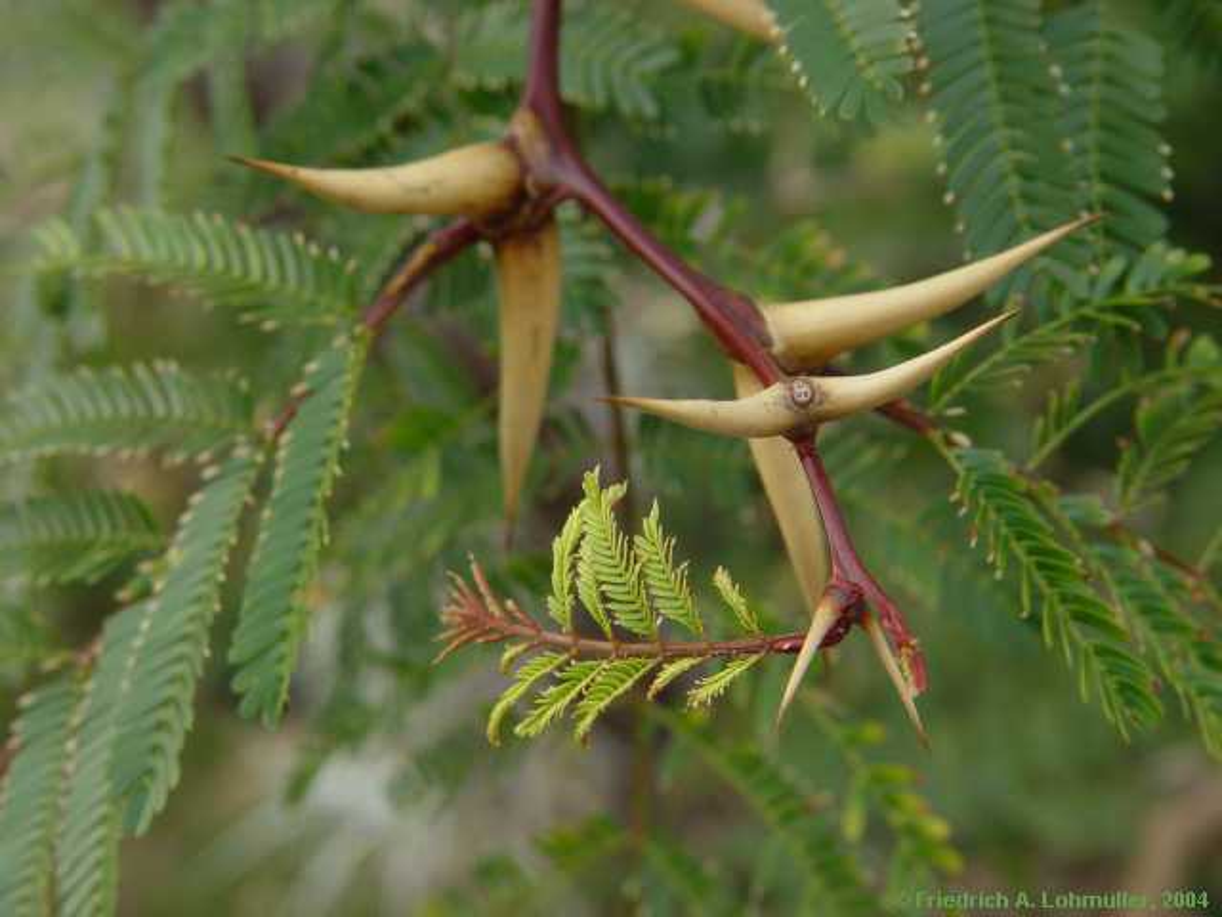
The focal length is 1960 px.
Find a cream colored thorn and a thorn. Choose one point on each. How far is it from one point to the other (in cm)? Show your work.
Cream colored thorn: at (808, 396), depth ≈ 21.0 cm
Thorn: at (896, 675), depth ≈ 20.4 cm
Offset in the image plane ≈ 3.0 cm
Depth offset = 21.0 - 20.4 = 0.6 cm
Total distance = √(offset in the image plane² + depth offset²) = √(3.0² + 0.6²) = 3.1 cm
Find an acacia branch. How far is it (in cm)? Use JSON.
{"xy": [514, 623], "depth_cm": 21.9}
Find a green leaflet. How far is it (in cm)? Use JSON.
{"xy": [294, 533], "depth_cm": 25.8}
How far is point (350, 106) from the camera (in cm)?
33.9
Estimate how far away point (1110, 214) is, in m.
0.263
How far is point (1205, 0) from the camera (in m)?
0.297
